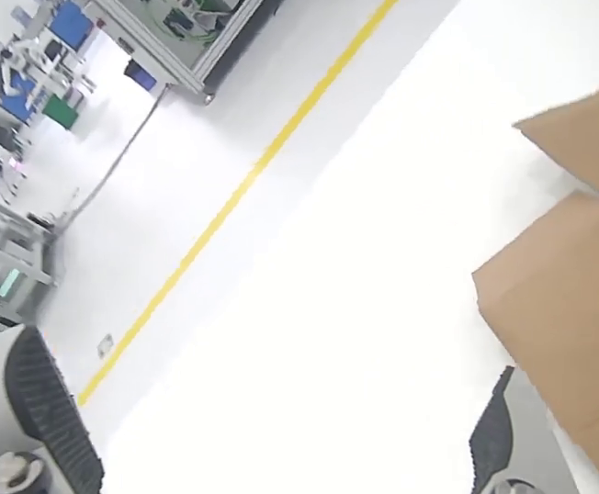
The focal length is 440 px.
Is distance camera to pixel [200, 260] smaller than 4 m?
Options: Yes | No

Yes

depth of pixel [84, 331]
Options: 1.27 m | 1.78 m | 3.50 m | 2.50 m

2.50 m

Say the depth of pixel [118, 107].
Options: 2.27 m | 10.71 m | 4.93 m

4.93 m

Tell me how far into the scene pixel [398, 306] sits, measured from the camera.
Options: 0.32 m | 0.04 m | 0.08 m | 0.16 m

0.32 m

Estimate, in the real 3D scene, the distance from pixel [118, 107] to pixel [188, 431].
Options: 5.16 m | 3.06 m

5.16 m

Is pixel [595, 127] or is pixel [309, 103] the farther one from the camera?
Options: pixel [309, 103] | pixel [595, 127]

pixel [309, 103]

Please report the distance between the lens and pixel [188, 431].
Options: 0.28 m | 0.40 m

0.40 m

